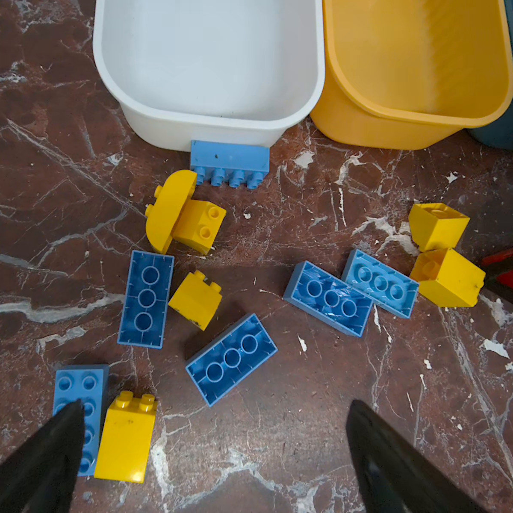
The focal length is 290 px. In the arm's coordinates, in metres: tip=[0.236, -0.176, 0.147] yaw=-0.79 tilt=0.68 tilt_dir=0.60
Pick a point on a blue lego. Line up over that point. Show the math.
Blue lego: at (234, 355)
Going straight down, the gripper lands at: (188, 364)
Offset right in the picture ≈ 0.035 m
Offset up in the picture ≈ 0.006 m
Picture right, in the arm's axes = (cos(yaw), sin(yaw)) = (cos(-0.79), sin(-0.79)) = (0.704, -0.710)
Picture up, in the arm's axes = (-sin(yaw), cos(yaw)) = (0.710, 0.704)
Move = offset right × picture right + offset up × picture up = 0.035 × (0.704, -0.710) + 0.006 × (0.710, 0.704) = (0.029, -0.021) m
Goal = tip + move = (0.236, -0.176) + (0.029, -0.021) = (0.265, -0.197) m
Length of the move = √(0.029² + (-0.021)²) = 0.036 m
Lined up before the move (within 0.02 m)? 0.036 ≥ 0.02, so no
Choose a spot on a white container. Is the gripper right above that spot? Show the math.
White container: at (212, 70)
Going straight down, the gripper lands at: (188, 364)
Offset right in the picture ≈ 0.019 m
Offset up in the picture ≈ 0.245 m
Picture right, in the arm's axes = (cos(yaw), sin(yaw)) = (cos(-0.79), sin(-0.79)) = (0.704, -0.710)
Picture up, in the arm's axes = (-sin(yaw), cos(yaw)) = (0.710, 0.704)
Move = offset right × picture right + offset up × picture up = 0.019 × (0.704, -0.710) + 0.245 × (0.710, 0.704) = (0.187, 0.159) m
Goal = tip + move = (0.236, -0.176) + (0.187, 0.159) = (0.423, -0.017) m
Length of the move = √(0.187² + 0.159²) = 0.245 m
Lined up (within 0.02 m)? 0.245 ≥ 0.02, so no
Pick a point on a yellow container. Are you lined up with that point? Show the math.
Yellow container: at (420, 75)
Going straight down, the gripper lands at: (188, 364)
Offset right in the picture ≈ 0.238 m
Offset up in the picture ≈ 0.263 m
Picture right, in the arm's axes = (cos(yaw), sin(yaw)) = (cos(-0.79), sin(-0.79)) = (0.704, -0.710)
Picture up, in the arm's axes = (-sin(yaw), cos(yaw)) = (0.710, 0.704)
Move = offset right × picture right + offset up × picture up = 0.238 × (0.704, -0.710) + 0.263 × (0.710, 0.704) = (0.354, 0.016) m
Goal = tip + move = (0.236, -0.176) + (0.354, 0.016) = (0.590, -0.160) m
Length of the move = √(0.354² + 0.016²) = 0.354 m
Lined up (within 0.02 m)? 0.354 ≥ 0.02, so no
